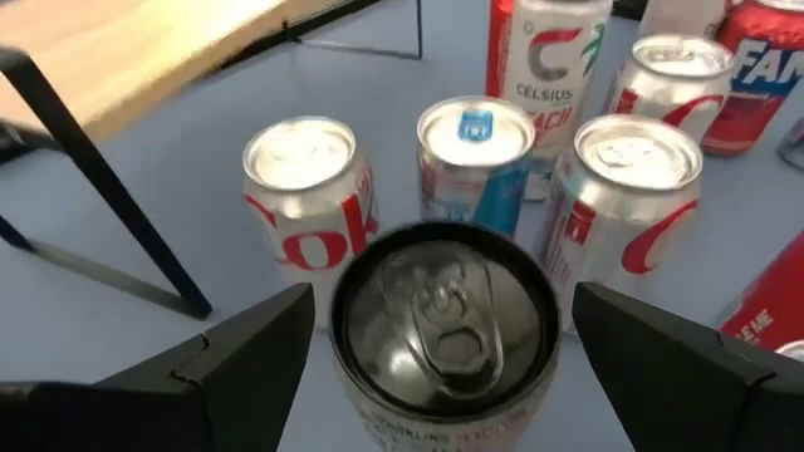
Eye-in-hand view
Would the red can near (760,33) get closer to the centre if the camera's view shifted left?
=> no
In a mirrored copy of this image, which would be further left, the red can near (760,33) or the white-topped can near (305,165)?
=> the red can
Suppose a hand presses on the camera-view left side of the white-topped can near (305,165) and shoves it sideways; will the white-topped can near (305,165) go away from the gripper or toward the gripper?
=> toward the gripper
